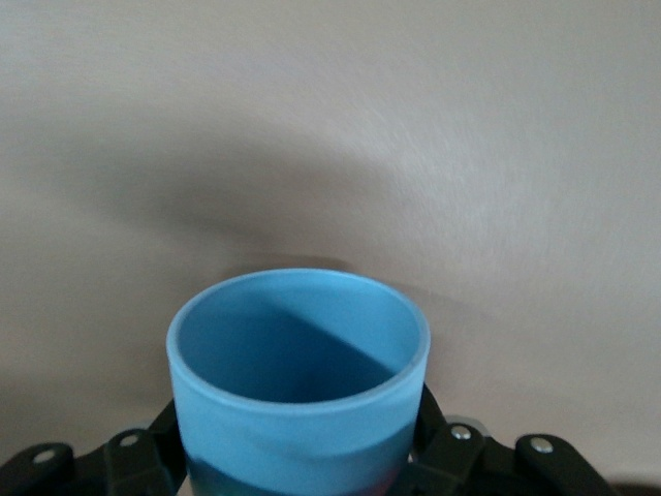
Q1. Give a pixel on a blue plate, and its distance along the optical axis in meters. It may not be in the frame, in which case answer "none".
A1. none

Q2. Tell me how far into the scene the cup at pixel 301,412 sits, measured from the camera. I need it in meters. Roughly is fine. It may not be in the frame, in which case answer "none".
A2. 0.09 m

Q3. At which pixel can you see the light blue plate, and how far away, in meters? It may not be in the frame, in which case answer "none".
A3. none

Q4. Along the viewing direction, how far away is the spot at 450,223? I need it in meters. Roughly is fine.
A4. 0.16 m

